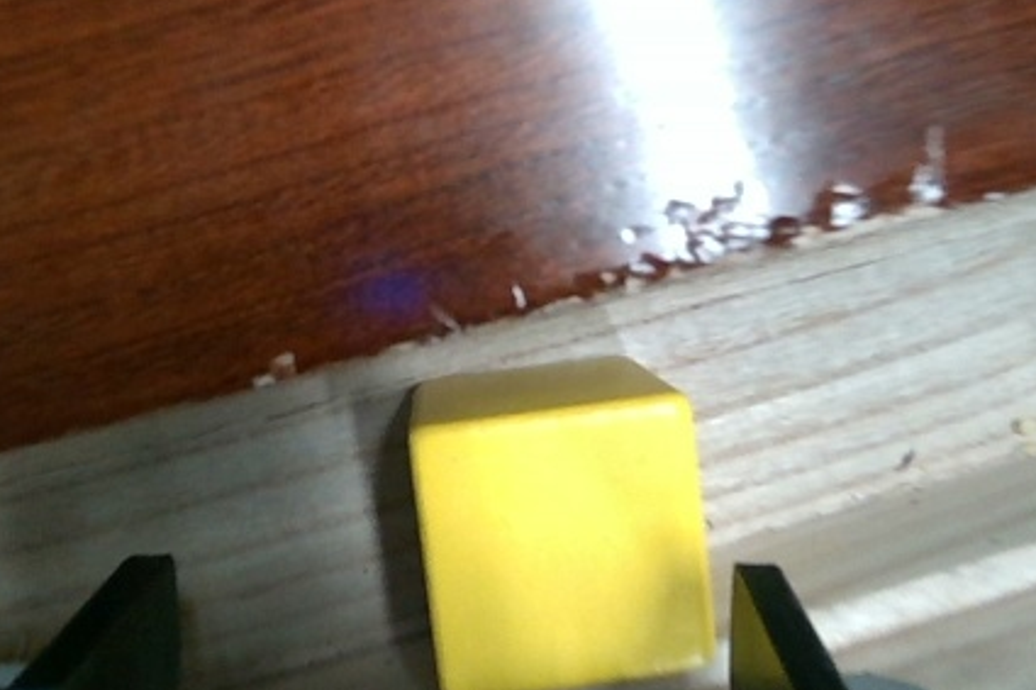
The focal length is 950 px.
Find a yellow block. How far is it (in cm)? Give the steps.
Pixel: (559, 501)
Endpoints: (422, 546), (700, 512)
Size in the image = √((700 − 422)² + (546 − 512)²) = 280 px
Real size ≈ 5.0 cm
Depth = focal length × real size / size in the image = 950 × 5.0 / 280 = 17.0 cm
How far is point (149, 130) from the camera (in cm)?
11.7
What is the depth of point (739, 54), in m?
0.12
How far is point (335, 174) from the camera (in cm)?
11.9
